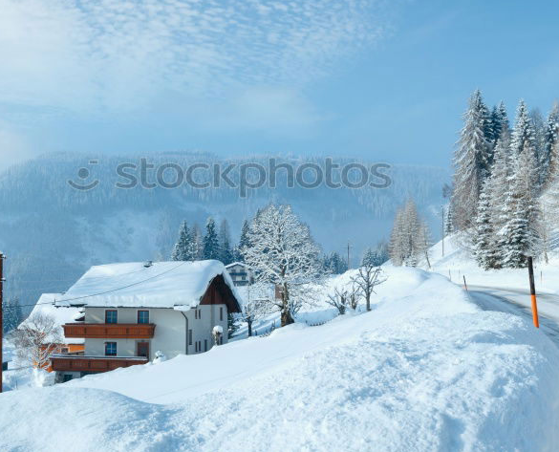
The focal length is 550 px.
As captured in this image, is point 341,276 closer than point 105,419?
No

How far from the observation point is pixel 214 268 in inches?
1749

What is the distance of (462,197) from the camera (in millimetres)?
73572

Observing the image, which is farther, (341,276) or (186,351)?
(341,276)

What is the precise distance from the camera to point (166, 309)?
40.4 meters

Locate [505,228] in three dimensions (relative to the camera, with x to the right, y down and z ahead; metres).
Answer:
(21.93, 0.12, 56.58)

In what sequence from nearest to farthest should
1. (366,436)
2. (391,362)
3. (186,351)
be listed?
(366,436) < (391,362) < (186,351)

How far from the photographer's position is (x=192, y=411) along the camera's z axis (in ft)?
18.9

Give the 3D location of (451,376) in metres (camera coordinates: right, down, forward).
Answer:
(1.82, 1.60, 6.27)

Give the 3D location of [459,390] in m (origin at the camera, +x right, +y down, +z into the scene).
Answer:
(1.76, 1.62, 5.84)

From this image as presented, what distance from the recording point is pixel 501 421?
17.6ft

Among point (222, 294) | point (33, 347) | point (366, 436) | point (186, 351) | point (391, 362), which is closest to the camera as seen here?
point (366, 436)

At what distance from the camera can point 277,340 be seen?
23552 mm

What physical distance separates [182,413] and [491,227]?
6136 cm

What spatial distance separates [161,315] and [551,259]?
41343mm

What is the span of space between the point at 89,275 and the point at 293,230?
17.9 m

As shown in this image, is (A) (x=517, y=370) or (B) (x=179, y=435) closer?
(B) (x=179, y=435)

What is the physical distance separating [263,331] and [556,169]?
123 feet

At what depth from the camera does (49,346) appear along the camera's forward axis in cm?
5686

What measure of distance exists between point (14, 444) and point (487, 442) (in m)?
3.96

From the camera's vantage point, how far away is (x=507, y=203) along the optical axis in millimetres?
57361

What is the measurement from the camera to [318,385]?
586 cm

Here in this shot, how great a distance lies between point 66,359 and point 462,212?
53.4m
